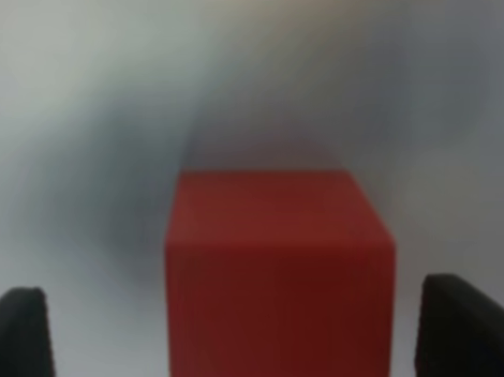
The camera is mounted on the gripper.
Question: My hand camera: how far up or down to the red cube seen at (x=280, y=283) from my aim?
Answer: 0.015 m up

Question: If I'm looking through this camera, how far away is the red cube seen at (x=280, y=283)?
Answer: 0.103 m

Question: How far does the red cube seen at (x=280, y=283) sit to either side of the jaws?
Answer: 0.008 m to the right

